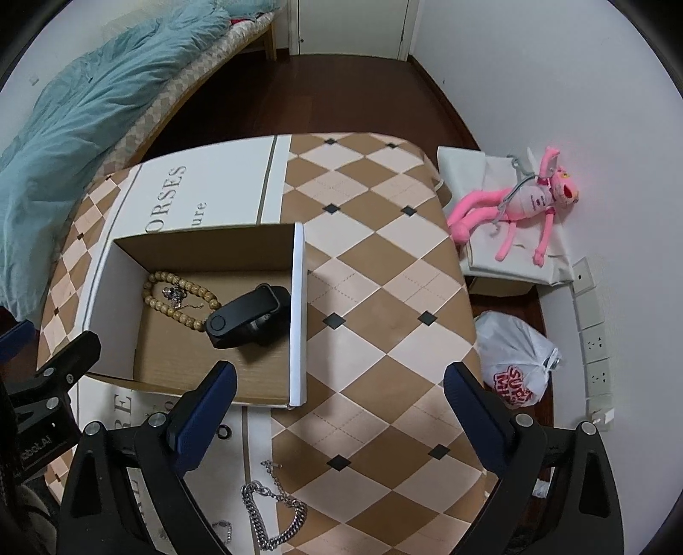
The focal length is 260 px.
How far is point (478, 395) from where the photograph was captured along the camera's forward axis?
0.08 meters

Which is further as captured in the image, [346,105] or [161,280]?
[346,105]

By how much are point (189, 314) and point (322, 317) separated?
0.12 meters

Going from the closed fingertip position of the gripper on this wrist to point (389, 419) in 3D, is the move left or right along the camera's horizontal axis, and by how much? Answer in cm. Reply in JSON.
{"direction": "right", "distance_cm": 3.9}

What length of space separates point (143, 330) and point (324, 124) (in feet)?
3.73

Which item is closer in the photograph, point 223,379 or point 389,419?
point 223,379

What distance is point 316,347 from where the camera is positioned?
21.4cm

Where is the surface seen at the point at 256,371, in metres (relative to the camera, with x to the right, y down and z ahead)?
(-0.068, 0.066, 0.202)

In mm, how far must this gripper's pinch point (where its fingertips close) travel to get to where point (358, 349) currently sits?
88

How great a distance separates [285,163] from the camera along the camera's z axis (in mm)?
293

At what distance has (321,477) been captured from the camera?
172 millimetres

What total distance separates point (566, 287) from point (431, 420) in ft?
2.13

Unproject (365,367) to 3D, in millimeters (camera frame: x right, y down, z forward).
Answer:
(21, 63, 210)

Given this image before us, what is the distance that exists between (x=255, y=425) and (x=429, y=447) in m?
0.14

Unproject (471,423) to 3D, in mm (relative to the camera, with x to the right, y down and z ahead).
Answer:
(49, 49, 79)

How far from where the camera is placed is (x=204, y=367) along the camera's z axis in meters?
0.20

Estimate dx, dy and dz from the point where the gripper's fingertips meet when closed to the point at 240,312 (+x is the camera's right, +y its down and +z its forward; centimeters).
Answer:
(-6.7, -2.2, 3.8)

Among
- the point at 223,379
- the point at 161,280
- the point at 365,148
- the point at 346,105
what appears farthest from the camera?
the point at 346,105

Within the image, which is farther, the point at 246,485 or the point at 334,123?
the point at 334,123

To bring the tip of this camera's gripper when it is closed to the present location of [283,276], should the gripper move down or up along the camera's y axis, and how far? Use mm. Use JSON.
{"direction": "up", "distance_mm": 49}

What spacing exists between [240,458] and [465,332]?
0.743ft

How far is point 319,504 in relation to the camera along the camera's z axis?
162mm

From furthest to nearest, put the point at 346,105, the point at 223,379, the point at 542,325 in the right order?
1. the point at 346,105
2. the point at 542,325
3. the point at 223,379

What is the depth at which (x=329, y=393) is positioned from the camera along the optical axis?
0.20 metres

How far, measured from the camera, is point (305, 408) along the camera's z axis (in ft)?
0.64

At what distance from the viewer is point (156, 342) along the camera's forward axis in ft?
0.67

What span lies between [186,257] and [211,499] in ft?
0.72
